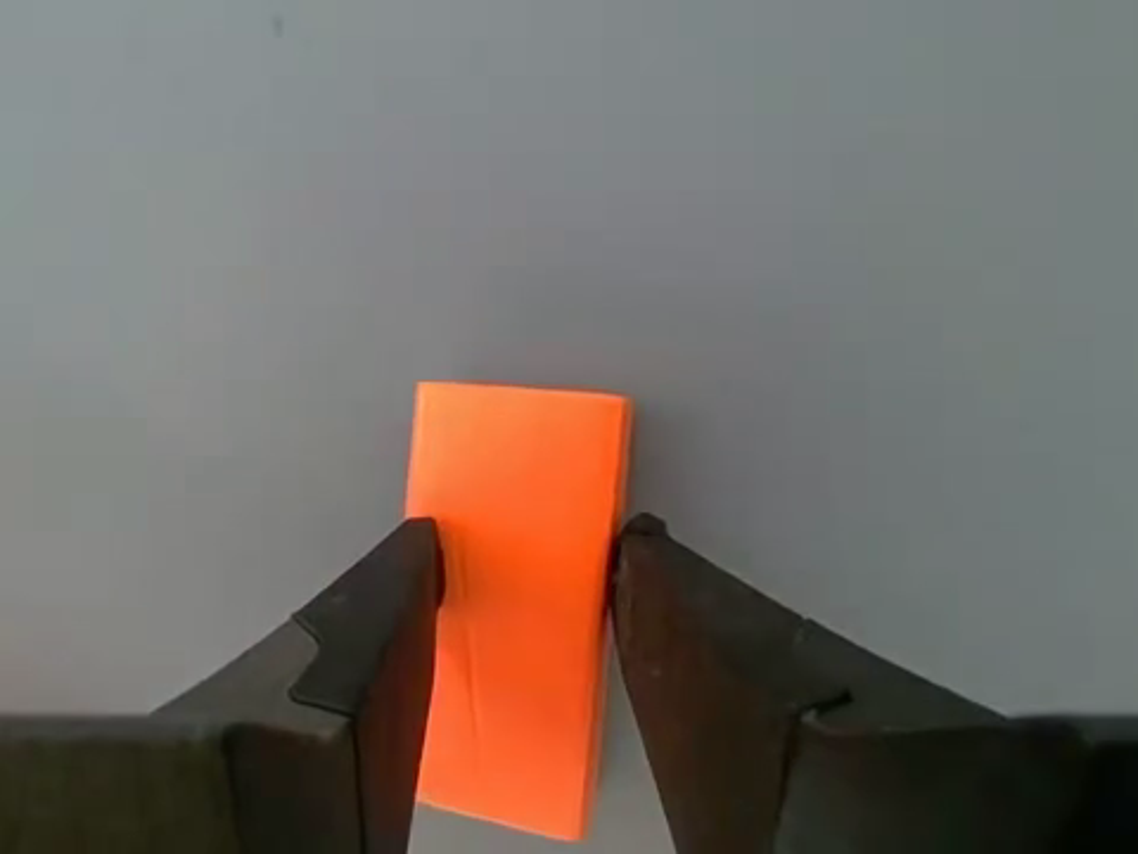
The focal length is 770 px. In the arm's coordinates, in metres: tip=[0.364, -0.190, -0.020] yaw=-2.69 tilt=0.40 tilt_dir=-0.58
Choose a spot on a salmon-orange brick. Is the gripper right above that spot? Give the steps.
Salmon-orange brick: at (513, 591)
Going straight down, the gripper lands at: (527, 568)
Gap right in the picture ≈ -0.001 m
Gap up in the picture ≈ -0.003 m
Picture right, in the arm's axes = (cos(yaw), sin(yaw)) = (cos(-2.69), sin(-2.69)) = (-0.900, -0.436)
Picture up, in the arm's axes = (-sin(yaw), cos(yaw)) = (0.436, -0.900)
Move = gap right × picture right + gap up × picture up = -0.001 × (-0.900, -0.436) + (-0.003) × (0.436, -0.900) = (0.000, 0.003) m
Target = tip + move = (0.364, -0.190) + (0.000, 0.003) = (0.364, -0.187) m
Length of the move = √(0.000² + 0.003²) = 0.003 m
Lined up (within 0.02 m)? 0.003 < 0.02, so yes
